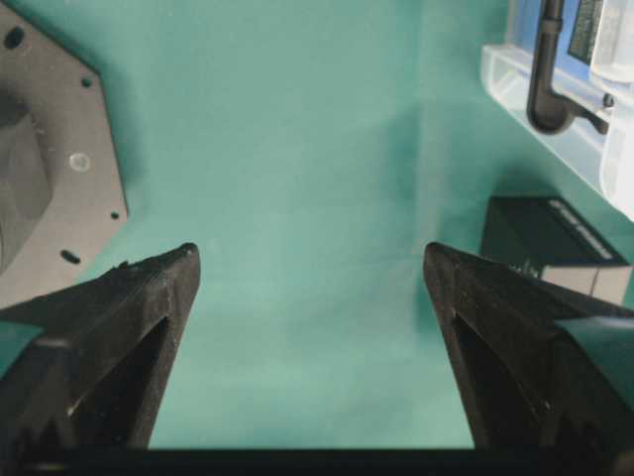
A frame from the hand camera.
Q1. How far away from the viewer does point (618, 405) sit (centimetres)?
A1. Depth: 8.7 centimetres.

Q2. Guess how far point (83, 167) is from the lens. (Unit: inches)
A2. 14.4 inches, roughly.

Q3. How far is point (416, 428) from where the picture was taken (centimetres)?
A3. It's about 50.9 centimetres away.

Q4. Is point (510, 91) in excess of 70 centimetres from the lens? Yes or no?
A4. no

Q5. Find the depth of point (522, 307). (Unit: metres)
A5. It's 0.108 metres away.

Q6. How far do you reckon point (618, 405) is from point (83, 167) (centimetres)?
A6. It comes to 33.3 centimetres.

